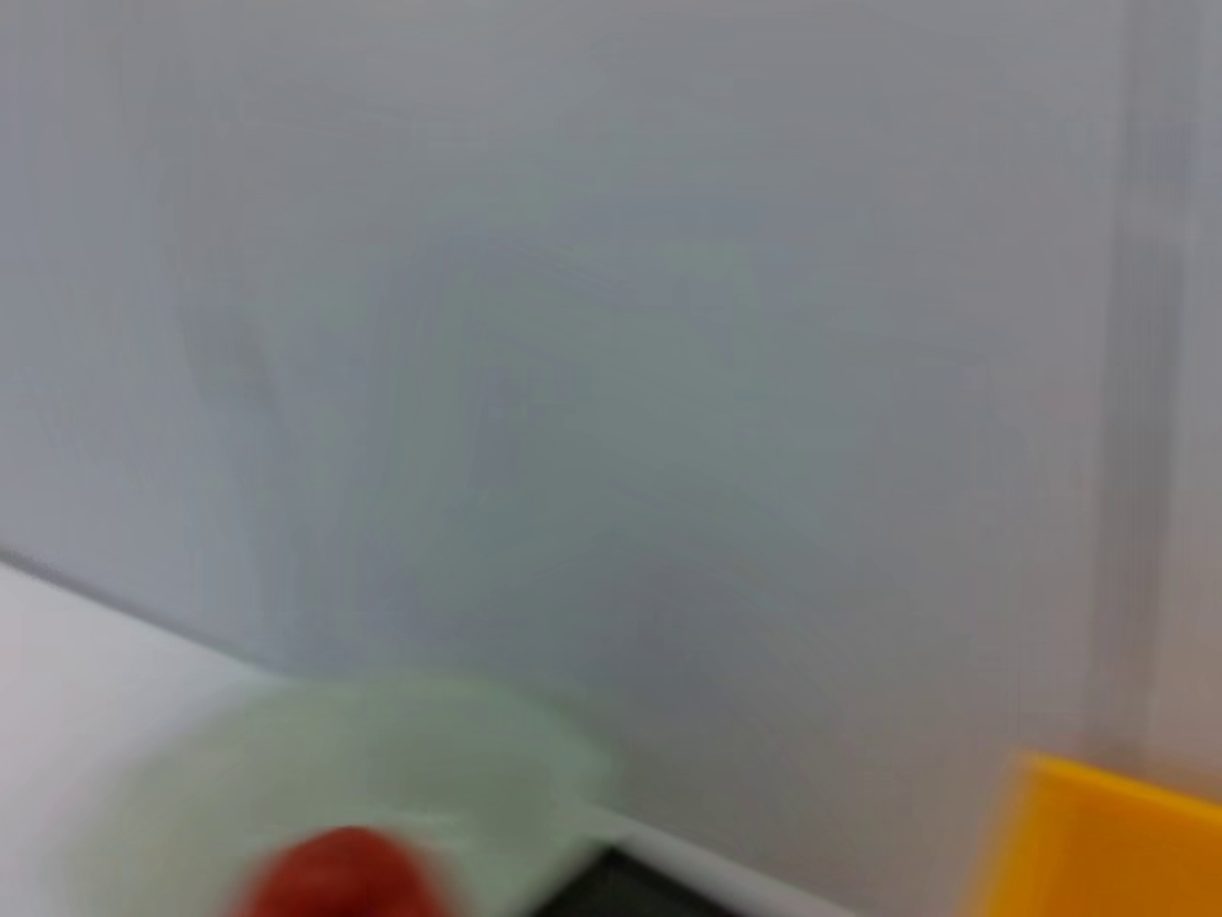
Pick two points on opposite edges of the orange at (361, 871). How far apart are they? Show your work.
Real size ≈ 6.7 cm
Edges: (256, 871), (432, 871)
Size in the image = 432 - 256 = 176 px
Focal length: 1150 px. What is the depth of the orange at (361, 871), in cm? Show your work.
Depth = focal length * real size / size in the image = 1150 * 6.7 / 176 = 43.8 cm
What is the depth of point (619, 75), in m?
0.38
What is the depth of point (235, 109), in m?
0.48
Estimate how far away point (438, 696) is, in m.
0.56
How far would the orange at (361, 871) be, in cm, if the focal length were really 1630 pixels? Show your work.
Depth = focal length * real size / size in the image = 1630 * 6.7 / 176 = 62.1 cm
